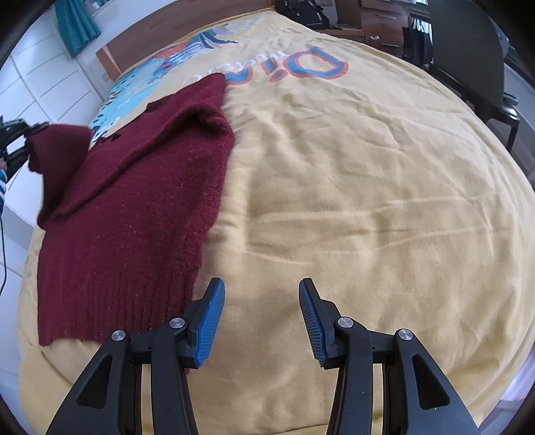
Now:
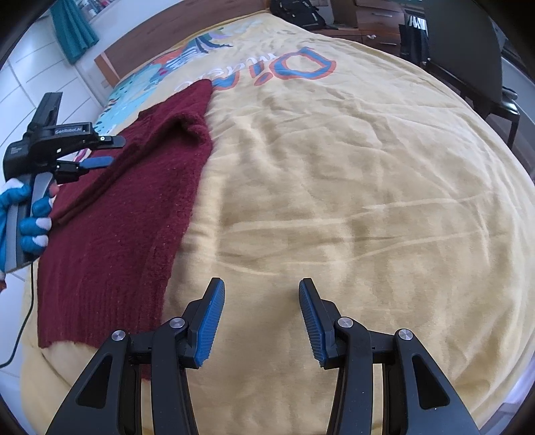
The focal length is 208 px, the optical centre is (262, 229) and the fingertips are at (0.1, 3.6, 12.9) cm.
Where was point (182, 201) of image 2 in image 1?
[211, 191]
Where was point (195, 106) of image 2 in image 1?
[212, 98]
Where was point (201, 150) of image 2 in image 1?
[224, 141]
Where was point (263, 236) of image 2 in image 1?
[295, 227]
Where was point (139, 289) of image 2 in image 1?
[164, 281]
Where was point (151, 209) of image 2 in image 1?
[171, 199]
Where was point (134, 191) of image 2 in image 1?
[149, 182]
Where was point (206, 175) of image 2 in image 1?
[232, 166]
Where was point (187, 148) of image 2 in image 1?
[206, 139]
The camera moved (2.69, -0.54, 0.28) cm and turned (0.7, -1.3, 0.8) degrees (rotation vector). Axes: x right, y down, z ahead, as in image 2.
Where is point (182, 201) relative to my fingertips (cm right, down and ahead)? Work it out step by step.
Match in image 1: (211, 191)
Lens distortion: too large to triangulate
Depth ≈ 15.7 cm
Right of the camera ≈ -6.5 cm
Down from the camera ≈ -2.2 cm
From the fingertips = (right, down, depth) - fingertips = (-6.5, -2.2, 15.7) - (0.1, 3.6, 12.9) = (-6.6, -5.8, 2.8) cm
Between the fingers? no
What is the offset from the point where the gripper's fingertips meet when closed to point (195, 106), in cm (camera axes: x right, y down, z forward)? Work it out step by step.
Match in image 1: (212, 98)
Lens distortion: too large to triangulate
Depth ≈ 24.4 cm
Right of the camera ≈ -9.5 cm
Down from the camera ≈ -17.3 cm
From the fingertips = (right, down, depth) - fingertips = (-9.5, -17.3, 24.4) - (0.1, 3.6, 12.9) = (-9.6, -20.9, 11.5) cm
Between the fingers? no
